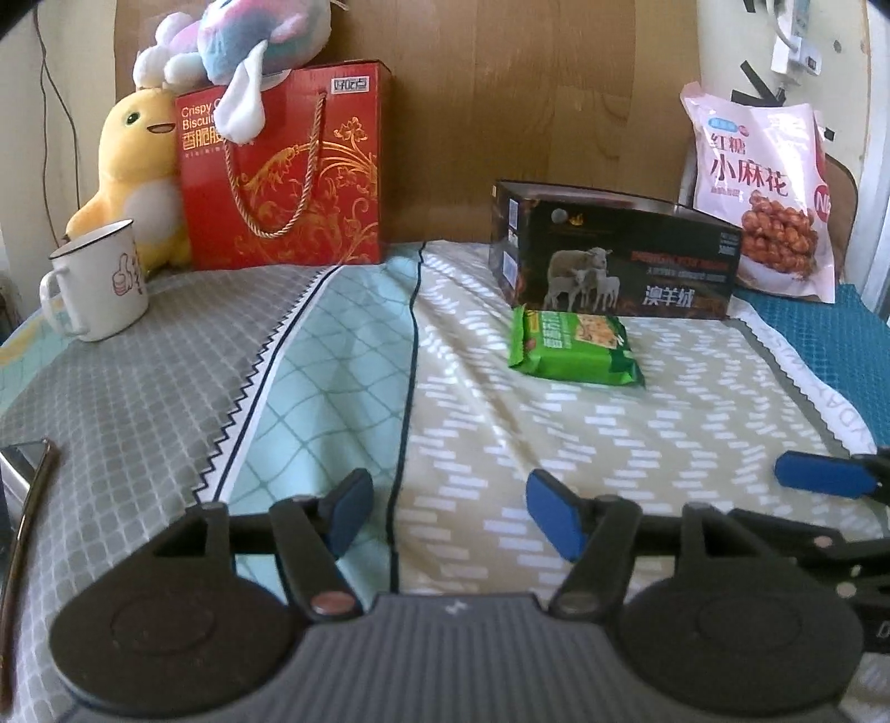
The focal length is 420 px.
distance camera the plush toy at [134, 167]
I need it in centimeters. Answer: Approx. 27 centimeters
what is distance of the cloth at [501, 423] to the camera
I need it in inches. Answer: Approx. 7 inches
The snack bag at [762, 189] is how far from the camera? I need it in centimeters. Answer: Approx. 32 centimeters
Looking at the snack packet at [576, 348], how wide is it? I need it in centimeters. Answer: Approx. 7 centimeters
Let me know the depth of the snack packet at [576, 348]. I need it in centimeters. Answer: Approx. 22 centimeters
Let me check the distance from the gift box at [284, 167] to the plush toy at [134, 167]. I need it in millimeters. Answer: Approx. 166 millimeters
